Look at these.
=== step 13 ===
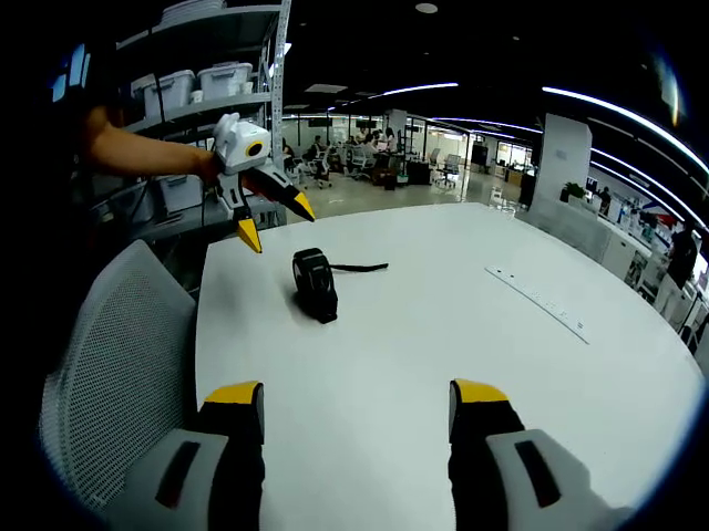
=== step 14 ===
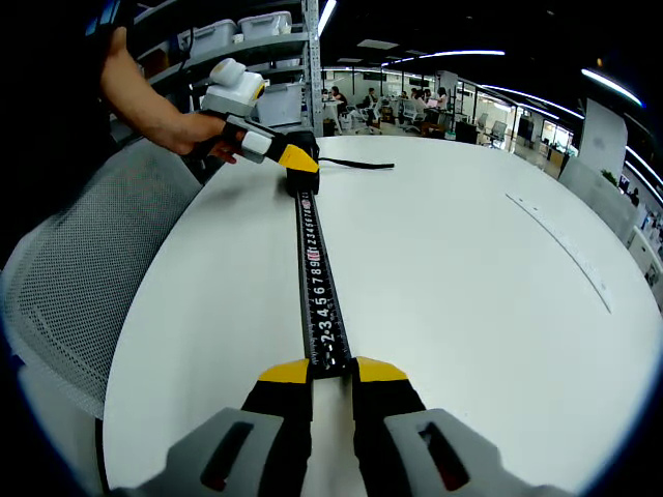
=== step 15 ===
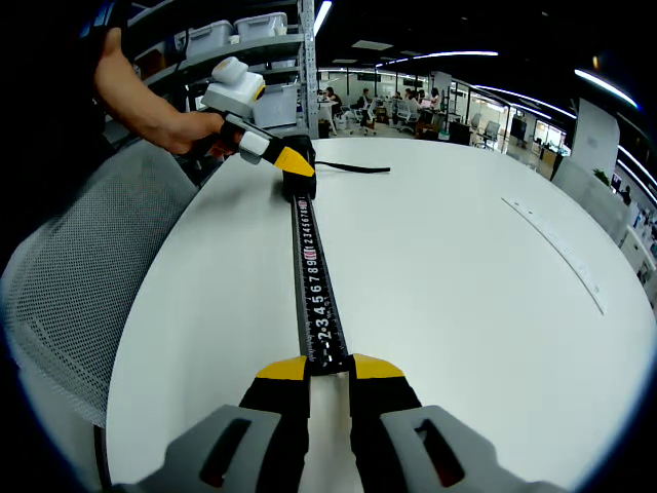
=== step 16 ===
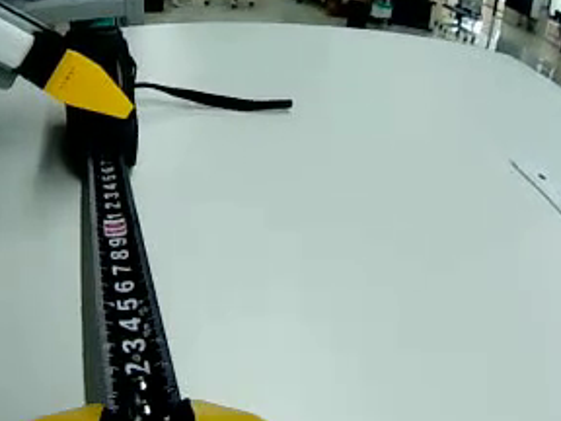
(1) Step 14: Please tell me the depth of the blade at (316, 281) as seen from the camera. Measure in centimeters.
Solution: 16.8 cm.
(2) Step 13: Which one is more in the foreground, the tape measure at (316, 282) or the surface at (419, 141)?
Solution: The tape measure at (316, 282).
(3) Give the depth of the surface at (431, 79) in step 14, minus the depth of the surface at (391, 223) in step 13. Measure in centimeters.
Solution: 350.0 cm.
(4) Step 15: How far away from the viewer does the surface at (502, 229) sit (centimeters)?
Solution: 24.0 cm.
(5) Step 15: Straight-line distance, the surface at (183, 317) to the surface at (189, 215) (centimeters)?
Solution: 20.7 cm.
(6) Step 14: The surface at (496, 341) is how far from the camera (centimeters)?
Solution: 12.5 cm.
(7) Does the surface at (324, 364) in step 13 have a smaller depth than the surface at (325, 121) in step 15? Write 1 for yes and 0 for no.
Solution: 1
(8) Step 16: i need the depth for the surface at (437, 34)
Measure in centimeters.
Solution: 462.3 cm.
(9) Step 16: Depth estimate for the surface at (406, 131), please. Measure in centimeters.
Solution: 37.2 cm.
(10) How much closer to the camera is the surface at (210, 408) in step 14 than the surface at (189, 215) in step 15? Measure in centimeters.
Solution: 19.3 cm.
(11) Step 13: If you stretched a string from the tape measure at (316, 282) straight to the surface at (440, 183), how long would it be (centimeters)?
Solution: 559.4 cm.
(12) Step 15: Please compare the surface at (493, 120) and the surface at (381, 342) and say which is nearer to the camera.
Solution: The surface at (381, 342).
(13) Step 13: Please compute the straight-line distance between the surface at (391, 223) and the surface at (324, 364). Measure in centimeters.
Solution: 51.5 cm.
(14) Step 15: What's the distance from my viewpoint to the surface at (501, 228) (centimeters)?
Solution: 24.2 cm.
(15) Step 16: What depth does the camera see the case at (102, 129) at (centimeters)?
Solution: 22.7 cm.
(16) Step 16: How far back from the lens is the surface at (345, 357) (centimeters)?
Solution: 17.6 cm.
